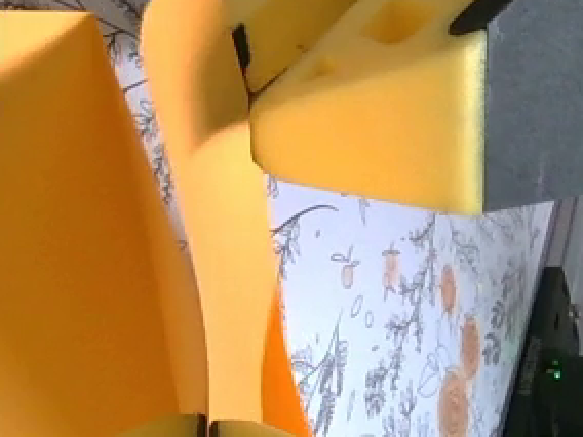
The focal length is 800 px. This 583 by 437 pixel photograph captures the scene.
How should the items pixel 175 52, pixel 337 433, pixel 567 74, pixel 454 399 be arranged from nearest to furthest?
1. pixel 175 52
2. pixel 567 74
3. pixel 337 433
4. pixel 454 399

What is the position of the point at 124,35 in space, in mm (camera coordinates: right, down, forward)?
(-41, -44, 189)

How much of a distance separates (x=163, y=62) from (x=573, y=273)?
0.557 meters

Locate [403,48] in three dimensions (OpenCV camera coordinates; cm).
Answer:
(1.7, -2.7, 12.5)

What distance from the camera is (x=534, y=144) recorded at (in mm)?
140

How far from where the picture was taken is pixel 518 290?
48.8 cm

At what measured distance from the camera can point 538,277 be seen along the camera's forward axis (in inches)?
21.13

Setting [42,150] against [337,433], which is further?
[337,433]

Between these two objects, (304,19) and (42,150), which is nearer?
(42,150)

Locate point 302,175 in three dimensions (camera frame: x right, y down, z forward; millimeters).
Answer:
(2, -7, 137)

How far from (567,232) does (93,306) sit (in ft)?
1.778

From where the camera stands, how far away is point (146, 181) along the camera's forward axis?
0.132m

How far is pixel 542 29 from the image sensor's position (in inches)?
5.06

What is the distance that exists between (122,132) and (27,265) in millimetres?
26

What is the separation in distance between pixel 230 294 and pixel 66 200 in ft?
0.106

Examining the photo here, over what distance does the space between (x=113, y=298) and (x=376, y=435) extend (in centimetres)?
19.1

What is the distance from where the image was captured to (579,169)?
0.154 meters

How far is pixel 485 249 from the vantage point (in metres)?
0.436

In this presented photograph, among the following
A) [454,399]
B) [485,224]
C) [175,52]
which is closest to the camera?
[175,52]

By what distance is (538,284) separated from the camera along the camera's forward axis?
536 mm

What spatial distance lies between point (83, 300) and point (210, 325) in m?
0.021

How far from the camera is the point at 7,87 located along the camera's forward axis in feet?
0.380

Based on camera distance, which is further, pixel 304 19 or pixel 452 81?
pixel 304 19
